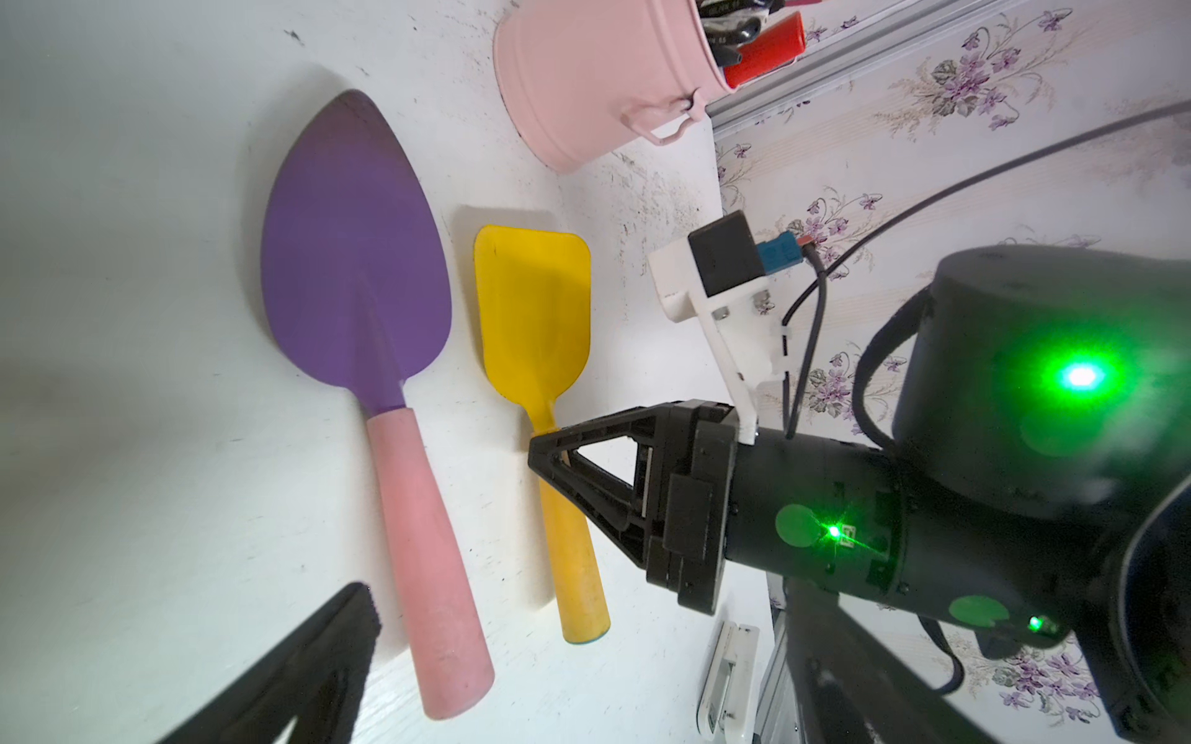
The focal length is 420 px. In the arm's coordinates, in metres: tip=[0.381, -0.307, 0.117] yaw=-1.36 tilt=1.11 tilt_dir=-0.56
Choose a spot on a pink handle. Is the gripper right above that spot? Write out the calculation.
Pink handle: pixel (428, 565)
Where the gripper would land: (357, 550)
Offset right in the image ≈ 0.015 m
Offset up in the image ≈ -0.004 m
Image right, in the arm's axes = (cos(yaw), sin(yaw)) = (cos(-1.36), sin(-1.36)) = (0.209, -0.978)
Image up, in the arm's axes = (-sin(yaw), cos(yaw)) = (0.978, 0.209)
Move = offset right × image right + offset up × image up = 0.015 × (0.209, -0.978) + (-0.004) × (0.978, 0.209) = (-0.001, -0.016) m
Target = tip + move = (0.381, -0.307) + (-0.001, -0.016) = (0.380, -0.323) m
Distance to move = √((-0.001)² + (-0.016)²) = 0.016 m
Lined up (within 0.02 m)? 0.016 < 0.02, so yes
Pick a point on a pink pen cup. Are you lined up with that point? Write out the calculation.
Pink pen cup: pixel (581, 85)
Where the gripper would land: (357, 550)
Offset right in the image ≈ 0.066 m
Offset up in the image ≈ 0.220 m
Image right, in the arm's axes = (cos(yaw), sin(yaw)) = (cos(-1.36), sin(-1.36)) = (0.209, -0.978)
Image up, in the arm's axes = (-sin(yaw), cos(yaw)) = (0.978, 0.209)
Move = offset right × image right + offset up × image up = 0.066 × (0.209, -0.978) + 0.220 × (0.978, 0.209) = (0.229, -0.019) m
Target = tip + move = (0.381, -0.307) + (0.229, -0.019) = (0.610, -0.326) m
Distance to move = √(0.229² + (-0.019)²) = 0.230 m
Lined up (within 0.02 m)? 0.230 ≥ 0.02, so no
